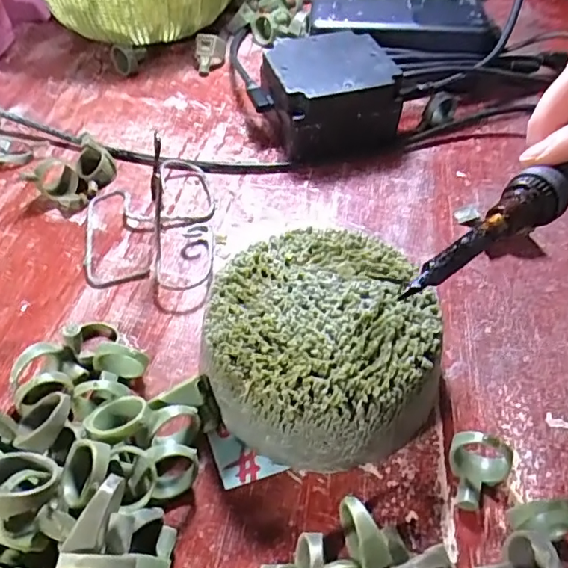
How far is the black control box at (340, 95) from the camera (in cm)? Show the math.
Opposite edges: (261, 81), (401, 81)
True size ~ 9.6 cm
Apparent size = 401 - 261 = 140 px
Focal length ~ 550 px
Depth = focal length * true size / apparent size = 550 * 9.6 / 140 = 37.7 cm
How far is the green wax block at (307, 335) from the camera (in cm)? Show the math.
Opposite edges: (320, 227), (320, 472)
True size ~ 11.1 cm
Apparent size = 472 - 227 = 245 px
Depth = focal length * true size / apparent size = 550 * 11.1 / 245 = 24.9 cm
